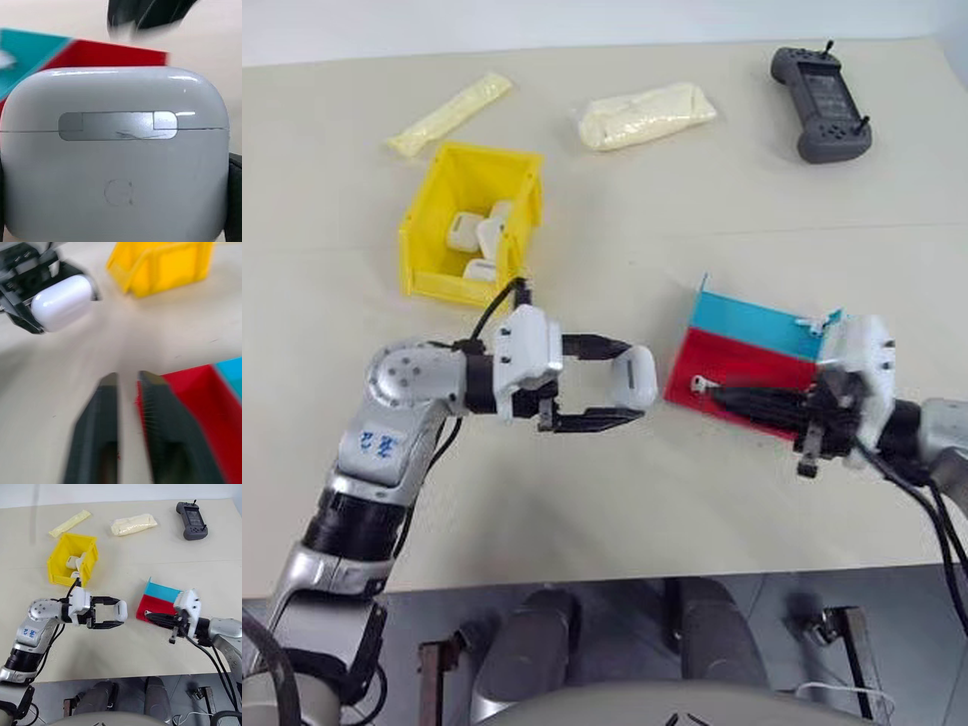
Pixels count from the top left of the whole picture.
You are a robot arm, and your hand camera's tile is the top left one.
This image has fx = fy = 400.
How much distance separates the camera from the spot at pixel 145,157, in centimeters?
8.8 centimeters
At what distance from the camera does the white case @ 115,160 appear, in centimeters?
8.8 centimeters
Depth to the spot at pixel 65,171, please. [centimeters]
8.8 centimeters
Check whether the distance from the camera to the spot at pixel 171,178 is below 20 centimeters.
Yes
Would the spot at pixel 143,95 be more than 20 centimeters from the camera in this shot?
No
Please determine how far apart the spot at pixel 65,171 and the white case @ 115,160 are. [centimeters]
1.1 centimeters
